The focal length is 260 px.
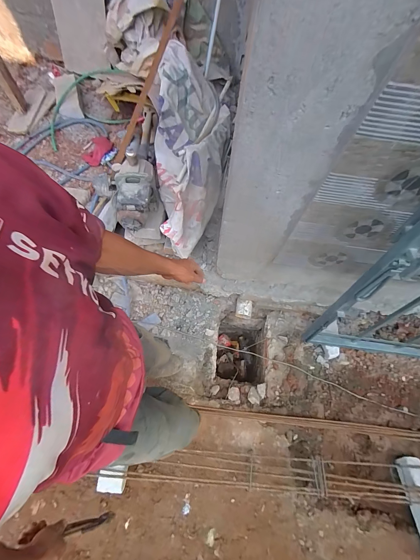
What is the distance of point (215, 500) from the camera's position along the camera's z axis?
1.092m

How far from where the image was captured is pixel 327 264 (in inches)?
40.20

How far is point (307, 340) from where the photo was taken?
127.1cm

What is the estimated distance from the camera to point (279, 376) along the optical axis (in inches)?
53.20

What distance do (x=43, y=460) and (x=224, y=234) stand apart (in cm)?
79.8

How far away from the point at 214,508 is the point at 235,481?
14.0 centimetres

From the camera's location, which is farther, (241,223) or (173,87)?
(173,87)

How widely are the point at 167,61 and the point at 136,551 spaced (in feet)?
6.842

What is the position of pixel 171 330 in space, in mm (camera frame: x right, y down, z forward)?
(-204, 270, 1367)

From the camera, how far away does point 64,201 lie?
0.945 feet

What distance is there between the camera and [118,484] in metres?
1.030

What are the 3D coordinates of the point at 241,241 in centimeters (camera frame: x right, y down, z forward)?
(11.8, -14.3, 95.8)

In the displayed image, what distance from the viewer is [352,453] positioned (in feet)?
4.073

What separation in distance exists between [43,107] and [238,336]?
1.948 m

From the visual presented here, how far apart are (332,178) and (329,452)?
1.244m

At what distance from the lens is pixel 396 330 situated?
131.0cm

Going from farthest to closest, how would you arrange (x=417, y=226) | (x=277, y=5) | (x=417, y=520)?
(x=417, y=520) → (x=417, y=226) → (x=277, y=5)

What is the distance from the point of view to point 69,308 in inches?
9.49

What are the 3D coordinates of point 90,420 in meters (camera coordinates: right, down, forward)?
(-0.142, 0.167, 0.307)

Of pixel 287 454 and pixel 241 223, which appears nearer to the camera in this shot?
pixel 241 223

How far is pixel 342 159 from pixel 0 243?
0.643m

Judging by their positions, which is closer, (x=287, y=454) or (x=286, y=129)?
(x=286, y=129)

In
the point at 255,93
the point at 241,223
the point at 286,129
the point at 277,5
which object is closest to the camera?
the point at 277,5
